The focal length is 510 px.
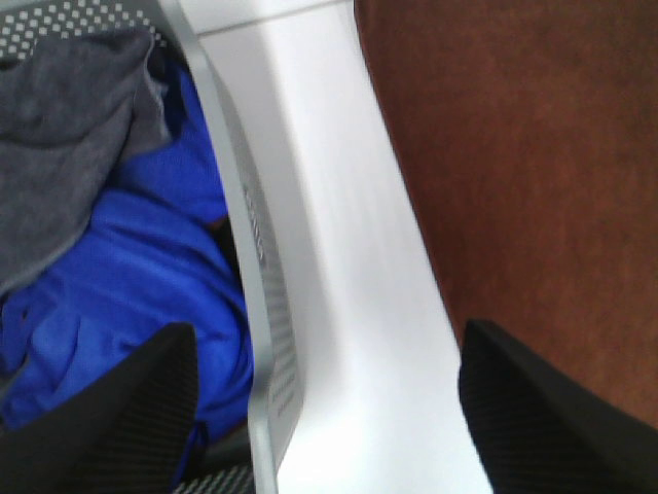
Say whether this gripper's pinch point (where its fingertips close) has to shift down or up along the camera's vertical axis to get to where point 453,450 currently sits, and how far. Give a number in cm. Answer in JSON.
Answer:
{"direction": "down", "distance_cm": 10.4}

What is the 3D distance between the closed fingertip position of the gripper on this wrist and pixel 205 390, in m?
0.161

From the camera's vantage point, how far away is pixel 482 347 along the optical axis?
106mm

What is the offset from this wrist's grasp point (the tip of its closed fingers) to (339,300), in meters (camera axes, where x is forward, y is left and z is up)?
(0.177, -0.008, -0.013)

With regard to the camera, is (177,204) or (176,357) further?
(177,204)

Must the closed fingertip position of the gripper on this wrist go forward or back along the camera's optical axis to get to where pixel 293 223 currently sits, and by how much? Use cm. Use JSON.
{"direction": "forward", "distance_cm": 16.2}

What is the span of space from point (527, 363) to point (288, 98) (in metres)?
0.197

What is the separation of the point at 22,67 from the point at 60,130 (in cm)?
3.3

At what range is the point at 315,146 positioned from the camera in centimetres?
26.9

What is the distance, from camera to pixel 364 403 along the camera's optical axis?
31.1cm

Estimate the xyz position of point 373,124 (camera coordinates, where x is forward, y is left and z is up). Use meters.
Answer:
(0.271, -0.025, 0.054)

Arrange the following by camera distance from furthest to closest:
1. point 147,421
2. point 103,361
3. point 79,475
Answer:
point 103,361 > point 147,421 > point 79,475

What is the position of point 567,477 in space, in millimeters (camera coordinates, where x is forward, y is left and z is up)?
(74, -35, -37)

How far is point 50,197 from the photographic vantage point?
0.853 ft

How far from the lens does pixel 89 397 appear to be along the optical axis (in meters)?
0.084

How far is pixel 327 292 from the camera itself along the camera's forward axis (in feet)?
0.969

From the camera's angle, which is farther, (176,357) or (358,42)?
(358,42)

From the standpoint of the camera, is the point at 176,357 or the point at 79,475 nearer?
the point at 79,475

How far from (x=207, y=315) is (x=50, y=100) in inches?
5.23

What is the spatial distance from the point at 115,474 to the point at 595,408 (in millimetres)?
75

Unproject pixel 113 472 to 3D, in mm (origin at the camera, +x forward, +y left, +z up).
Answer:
(76, 32, -37)

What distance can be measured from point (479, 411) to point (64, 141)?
242 mm

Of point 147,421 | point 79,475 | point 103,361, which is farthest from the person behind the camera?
point 103,361

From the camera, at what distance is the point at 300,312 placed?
29.7 cm

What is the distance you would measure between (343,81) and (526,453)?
207 mm

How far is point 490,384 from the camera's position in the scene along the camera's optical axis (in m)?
0.103

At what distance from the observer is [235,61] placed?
0.254 meters
